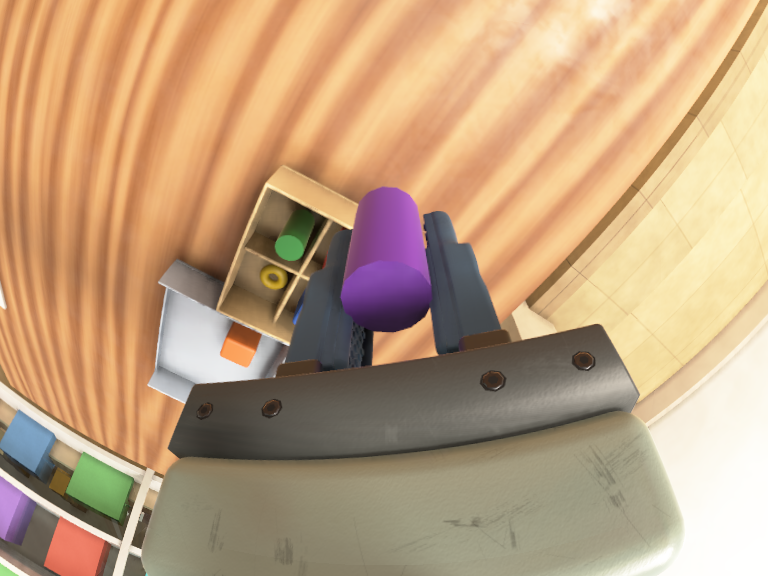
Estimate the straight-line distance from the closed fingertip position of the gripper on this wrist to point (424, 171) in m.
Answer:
0.164

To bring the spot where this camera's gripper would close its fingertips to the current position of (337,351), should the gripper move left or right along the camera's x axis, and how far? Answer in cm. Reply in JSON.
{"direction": "left", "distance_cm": 1.7}

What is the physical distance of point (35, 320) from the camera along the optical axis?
0.420 meters

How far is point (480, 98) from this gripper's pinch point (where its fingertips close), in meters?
0.183

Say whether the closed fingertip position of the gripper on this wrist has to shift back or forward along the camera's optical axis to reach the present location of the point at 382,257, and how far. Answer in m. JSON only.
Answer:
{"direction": "back", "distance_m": 0.060}

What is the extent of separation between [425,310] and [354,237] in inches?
1.32

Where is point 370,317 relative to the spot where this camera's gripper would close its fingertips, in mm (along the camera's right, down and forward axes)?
(-9, 26, -49)

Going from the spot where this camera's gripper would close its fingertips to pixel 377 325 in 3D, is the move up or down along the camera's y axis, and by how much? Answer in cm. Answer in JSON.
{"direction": "down", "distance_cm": 2.8}

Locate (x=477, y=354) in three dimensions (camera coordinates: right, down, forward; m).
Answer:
(0.018, 0.013, 0.065)

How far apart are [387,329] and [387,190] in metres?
0.057

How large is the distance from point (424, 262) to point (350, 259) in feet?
0.071

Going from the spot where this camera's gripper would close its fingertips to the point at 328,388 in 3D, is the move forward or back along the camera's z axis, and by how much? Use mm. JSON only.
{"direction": "back", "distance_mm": 85}

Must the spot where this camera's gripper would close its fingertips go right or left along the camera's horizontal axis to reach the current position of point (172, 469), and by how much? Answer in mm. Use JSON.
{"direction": "left", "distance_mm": 48}

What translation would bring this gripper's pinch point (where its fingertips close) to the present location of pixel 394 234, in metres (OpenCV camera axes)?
(-0.002, 0.001, -0.049)

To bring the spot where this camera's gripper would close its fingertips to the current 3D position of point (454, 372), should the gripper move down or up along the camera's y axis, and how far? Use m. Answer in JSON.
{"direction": "down", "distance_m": 0.033}

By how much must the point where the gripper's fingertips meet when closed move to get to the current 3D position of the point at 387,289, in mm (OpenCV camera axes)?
(-4, 18, -55)

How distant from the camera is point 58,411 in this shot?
632mm

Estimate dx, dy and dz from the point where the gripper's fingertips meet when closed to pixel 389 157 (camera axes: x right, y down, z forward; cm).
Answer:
(0.0, -9.3, 13.2)

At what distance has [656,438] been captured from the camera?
182.0cm

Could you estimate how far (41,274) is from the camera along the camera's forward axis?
359mm
